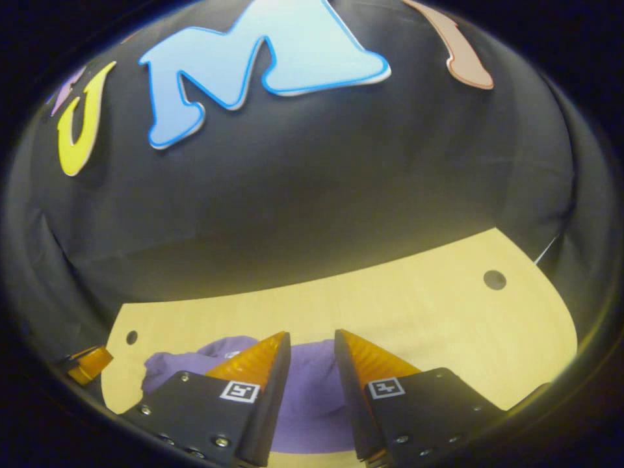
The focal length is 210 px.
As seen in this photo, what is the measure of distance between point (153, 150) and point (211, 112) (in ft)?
0.36

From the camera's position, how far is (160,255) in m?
0.34

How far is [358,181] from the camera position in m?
0.29

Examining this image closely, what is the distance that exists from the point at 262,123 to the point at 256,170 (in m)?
0.07

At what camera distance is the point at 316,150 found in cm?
25.4

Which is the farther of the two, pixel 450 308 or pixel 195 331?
pixel 195 331

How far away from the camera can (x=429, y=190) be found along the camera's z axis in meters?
0.32

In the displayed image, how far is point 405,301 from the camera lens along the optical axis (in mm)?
315

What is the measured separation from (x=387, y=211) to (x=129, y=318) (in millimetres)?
698

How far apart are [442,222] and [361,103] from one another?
28.8cm

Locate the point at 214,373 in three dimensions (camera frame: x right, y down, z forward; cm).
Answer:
(-4.5, 7.1, 7.0)

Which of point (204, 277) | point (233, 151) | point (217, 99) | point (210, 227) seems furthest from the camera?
point (204, 277)

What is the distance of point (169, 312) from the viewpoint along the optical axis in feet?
1.27

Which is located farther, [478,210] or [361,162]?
[478,210]

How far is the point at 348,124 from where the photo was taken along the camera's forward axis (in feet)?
0.77

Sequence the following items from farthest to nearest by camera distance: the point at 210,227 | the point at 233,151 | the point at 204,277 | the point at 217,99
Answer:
the point at 204,277
the point at 210,227
the point at 233,151
the point at 217,99

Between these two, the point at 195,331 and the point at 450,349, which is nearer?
the point at 450,349

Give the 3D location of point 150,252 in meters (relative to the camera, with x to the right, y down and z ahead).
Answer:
(-0.317, 0.032, 0.333)

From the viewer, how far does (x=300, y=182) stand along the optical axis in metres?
0.28

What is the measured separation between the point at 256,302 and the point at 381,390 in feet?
1.20

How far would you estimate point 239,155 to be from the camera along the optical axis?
0.811ft

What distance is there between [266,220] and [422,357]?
0.32m

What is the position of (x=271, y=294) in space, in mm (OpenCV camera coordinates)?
(-79, 133, 396)
